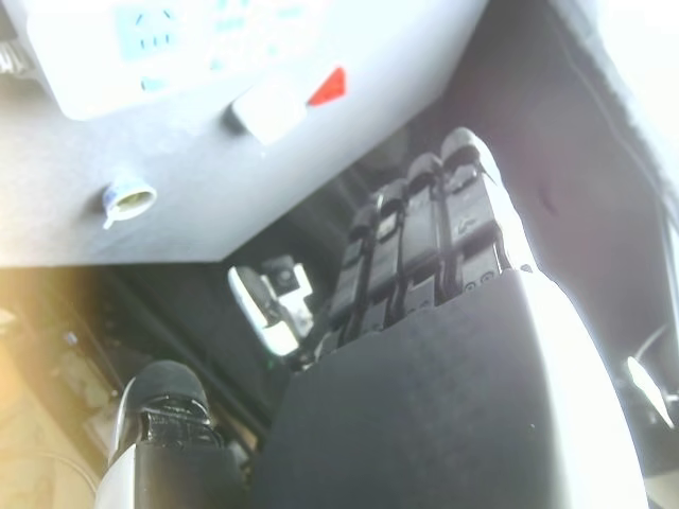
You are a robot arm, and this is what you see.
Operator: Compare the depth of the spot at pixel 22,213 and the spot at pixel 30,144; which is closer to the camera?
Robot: the spot at pixel 30,144
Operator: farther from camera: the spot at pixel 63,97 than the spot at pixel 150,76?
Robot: nope
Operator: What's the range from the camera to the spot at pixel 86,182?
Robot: 0.279 m
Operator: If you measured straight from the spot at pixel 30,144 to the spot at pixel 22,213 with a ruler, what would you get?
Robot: 0.076 m
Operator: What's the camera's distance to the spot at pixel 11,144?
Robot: 0.204 m
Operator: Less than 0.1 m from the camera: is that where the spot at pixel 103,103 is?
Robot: nope
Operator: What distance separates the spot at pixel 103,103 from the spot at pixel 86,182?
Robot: 0.133 m
